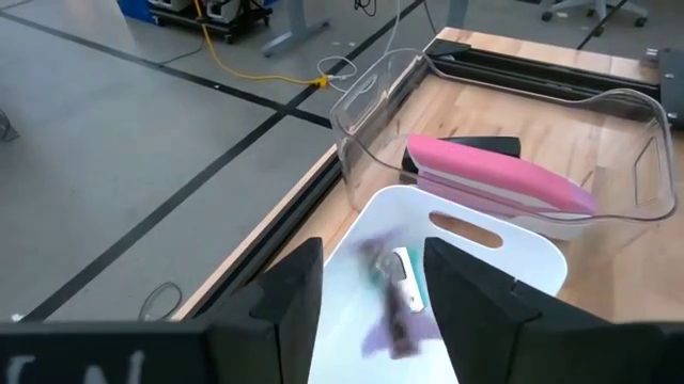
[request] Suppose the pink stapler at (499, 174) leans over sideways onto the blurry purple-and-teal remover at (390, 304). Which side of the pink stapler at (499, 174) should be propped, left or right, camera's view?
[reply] left
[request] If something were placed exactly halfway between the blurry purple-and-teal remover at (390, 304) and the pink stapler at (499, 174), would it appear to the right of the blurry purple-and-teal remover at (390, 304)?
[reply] yes
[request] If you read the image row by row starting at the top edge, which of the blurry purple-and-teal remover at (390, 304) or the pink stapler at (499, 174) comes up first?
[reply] the pink stapler
